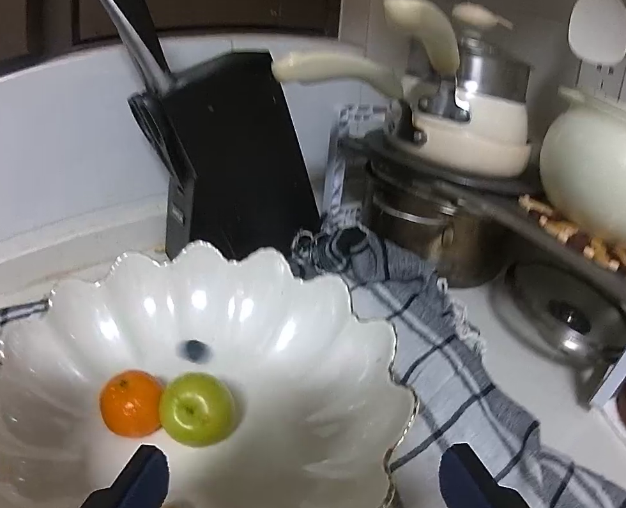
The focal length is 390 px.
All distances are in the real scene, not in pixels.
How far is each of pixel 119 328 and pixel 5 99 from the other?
287mm

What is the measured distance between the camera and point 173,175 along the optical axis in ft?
1.22

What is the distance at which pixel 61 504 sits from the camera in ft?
0.54

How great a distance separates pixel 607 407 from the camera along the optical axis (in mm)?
290

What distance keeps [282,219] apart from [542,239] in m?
0.26

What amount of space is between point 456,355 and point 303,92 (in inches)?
13.07

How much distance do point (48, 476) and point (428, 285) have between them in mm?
384

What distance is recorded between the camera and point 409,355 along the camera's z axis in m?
0.33

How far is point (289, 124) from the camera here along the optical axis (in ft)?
1.22

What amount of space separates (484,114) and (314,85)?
0.636ft

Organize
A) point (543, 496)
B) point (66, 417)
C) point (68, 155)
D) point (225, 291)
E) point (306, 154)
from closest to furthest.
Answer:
1. point (543, 496)
2. point (66, 417)
3. point (225, 291)
4. point (68, 155)
5. point (306, 154)

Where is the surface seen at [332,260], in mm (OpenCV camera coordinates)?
(21, 7, 421)

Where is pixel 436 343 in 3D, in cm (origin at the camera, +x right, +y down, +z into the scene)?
(11.2, 7.7, 33.6)

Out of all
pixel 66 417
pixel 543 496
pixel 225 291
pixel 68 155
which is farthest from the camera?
pixel 68 155

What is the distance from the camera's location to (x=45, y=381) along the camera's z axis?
0.24 metres

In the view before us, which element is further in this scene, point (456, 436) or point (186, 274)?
point (186, 274)

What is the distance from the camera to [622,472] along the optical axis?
0.23m

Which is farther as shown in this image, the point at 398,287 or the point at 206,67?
the point at 398,287

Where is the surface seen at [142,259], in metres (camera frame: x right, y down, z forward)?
(-0.146, 0.000, 0.320)

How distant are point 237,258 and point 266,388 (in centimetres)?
16.2

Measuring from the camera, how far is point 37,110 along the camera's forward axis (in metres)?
0.33

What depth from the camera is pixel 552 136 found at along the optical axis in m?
0.33

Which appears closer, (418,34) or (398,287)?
(418,34)
